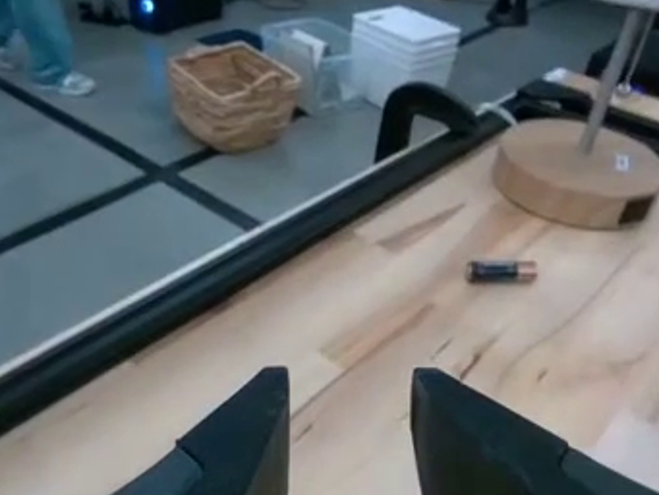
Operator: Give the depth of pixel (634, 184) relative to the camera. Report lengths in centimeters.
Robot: 54.7 cm
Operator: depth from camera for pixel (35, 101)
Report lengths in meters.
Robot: 3.001 m
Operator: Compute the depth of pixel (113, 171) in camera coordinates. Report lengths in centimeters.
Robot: 250.7 cm
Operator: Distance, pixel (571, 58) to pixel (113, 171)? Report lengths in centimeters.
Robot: 270.4 cm
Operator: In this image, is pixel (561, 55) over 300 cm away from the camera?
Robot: Yes
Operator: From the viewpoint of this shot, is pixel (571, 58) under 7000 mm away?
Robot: Yes
